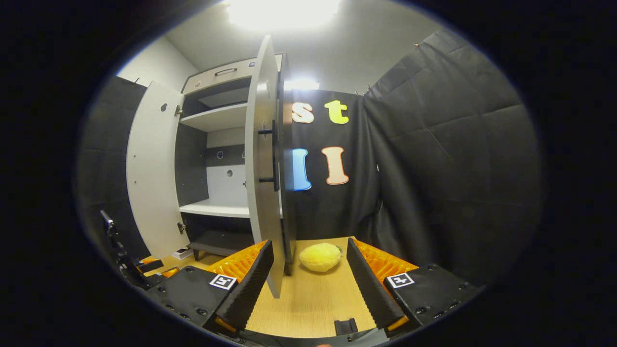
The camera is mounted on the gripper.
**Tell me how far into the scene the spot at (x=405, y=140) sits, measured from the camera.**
~737 mm

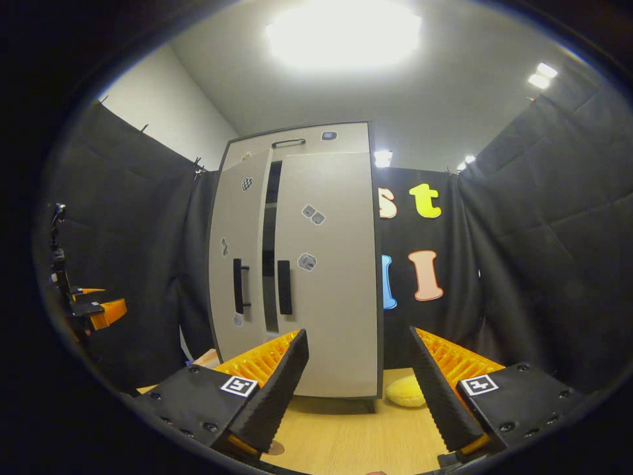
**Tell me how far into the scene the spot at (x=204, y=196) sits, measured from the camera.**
~1344 mm

